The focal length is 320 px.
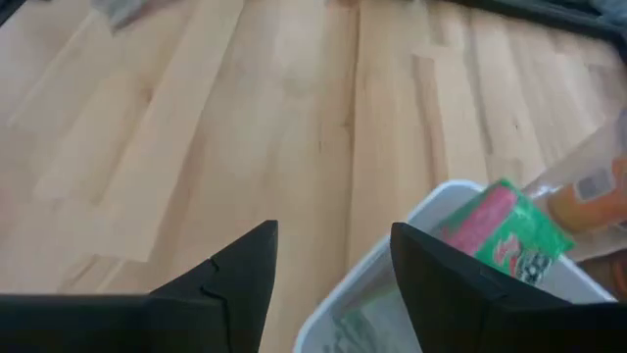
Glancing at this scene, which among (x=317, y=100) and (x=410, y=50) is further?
(x=410, y=50)

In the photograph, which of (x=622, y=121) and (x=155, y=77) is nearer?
(x=622, y=121)

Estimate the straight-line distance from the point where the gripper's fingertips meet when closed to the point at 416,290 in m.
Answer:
0.032

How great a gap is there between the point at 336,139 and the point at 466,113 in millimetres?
157

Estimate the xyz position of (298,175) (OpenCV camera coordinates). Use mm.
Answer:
(-11, -3, 265)

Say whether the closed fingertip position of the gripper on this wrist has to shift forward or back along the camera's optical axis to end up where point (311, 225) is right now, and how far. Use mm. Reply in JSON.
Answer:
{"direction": "forward", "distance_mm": 137}

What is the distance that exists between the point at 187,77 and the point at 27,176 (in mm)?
145

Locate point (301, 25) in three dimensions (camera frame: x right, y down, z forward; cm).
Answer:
(-1.1, -17.6, 36.3)

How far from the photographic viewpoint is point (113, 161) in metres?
0.243

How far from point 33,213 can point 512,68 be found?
0.507 m

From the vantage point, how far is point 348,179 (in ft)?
0.893

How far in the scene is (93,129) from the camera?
253 mm

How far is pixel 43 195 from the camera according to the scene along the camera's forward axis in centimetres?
22.1

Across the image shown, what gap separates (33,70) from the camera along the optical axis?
0.886 ft

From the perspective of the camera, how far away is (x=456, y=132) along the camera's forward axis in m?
0.323

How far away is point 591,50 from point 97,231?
637 millimetres

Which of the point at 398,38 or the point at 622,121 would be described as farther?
the point at 398,38

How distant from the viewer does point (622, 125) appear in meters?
0.215

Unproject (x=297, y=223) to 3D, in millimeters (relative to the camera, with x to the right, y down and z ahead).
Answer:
(-11, 34, 245)

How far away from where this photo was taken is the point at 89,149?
244mm

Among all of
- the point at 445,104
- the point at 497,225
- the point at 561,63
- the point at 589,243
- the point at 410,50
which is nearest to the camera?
the point at 497,225

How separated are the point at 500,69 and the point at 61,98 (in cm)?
46.6

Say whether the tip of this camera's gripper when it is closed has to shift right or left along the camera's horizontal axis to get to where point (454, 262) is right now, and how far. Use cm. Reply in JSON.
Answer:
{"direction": "right", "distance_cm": 2.3}

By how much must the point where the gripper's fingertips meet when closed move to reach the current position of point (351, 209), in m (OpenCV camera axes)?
(0.022, 0.007, 0.150)

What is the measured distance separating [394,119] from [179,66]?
8.44 inches

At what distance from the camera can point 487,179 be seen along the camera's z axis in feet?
0.987

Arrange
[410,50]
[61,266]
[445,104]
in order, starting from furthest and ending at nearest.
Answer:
[410,50]
[445,104]
[61,266]
